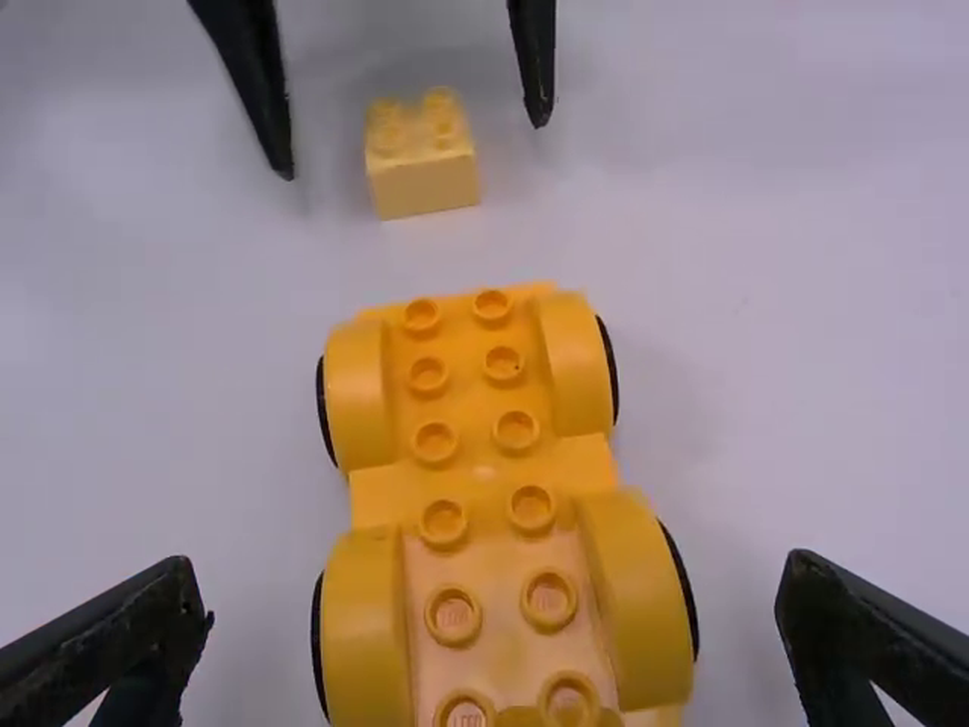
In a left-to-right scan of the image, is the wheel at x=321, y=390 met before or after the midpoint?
Before
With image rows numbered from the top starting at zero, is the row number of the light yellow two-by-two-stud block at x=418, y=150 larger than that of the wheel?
No
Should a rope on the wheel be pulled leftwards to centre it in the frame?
No
